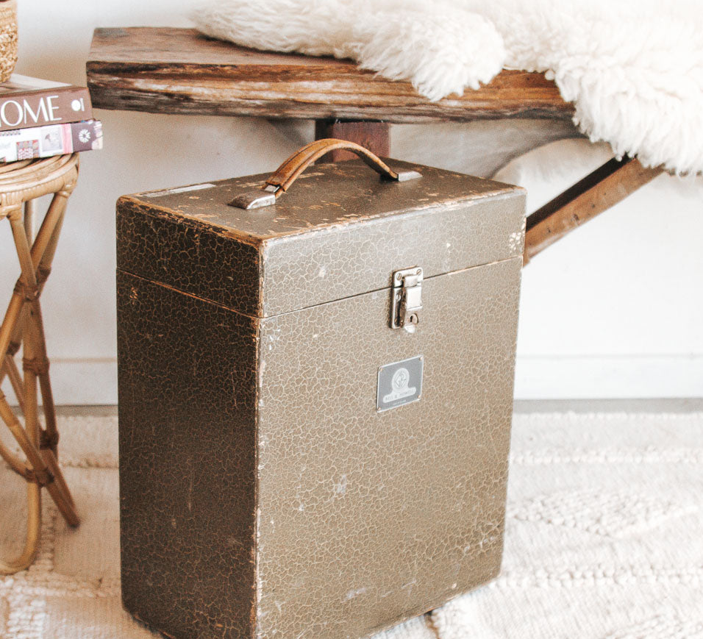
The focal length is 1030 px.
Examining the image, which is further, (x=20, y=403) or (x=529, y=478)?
(x=529, y=478)

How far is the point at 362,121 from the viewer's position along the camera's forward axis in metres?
1.24

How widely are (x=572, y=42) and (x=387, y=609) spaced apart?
2.21 feet

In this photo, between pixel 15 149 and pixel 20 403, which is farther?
pixel 20 403

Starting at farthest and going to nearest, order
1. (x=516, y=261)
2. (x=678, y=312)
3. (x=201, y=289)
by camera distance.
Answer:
(x=678, y=312)
(x=516, y=261)
(x=201, y=289)

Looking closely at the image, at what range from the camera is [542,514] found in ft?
4.43

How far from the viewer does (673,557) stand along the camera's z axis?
49.8 inches

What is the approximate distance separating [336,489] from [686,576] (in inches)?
19.8

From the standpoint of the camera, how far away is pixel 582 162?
158 centimetres

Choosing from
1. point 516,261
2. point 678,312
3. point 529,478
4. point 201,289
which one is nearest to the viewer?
point 201,289

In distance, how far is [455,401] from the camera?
3.47 ft

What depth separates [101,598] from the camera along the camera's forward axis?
3.69ft

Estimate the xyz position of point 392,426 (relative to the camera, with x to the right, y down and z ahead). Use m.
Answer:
(0.04, 0.10, 1.00)

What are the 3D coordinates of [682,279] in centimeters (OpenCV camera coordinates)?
(55, -7, 173)

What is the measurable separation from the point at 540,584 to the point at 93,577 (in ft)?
1.69

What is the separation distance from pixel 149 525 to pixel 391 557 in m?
0.25

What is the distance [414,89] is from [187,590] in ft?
2.00

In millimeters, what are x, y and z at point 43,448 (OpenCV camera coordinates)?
(-375, 158, 1245)

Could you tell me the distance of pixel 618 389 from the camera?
1.78 m

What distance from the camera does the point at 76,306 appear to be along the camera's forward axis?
160 centimetres

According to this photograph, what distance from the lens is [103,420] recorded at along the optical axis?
5.16 ft

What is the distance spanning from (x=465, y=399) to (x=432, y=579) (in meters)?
0.20
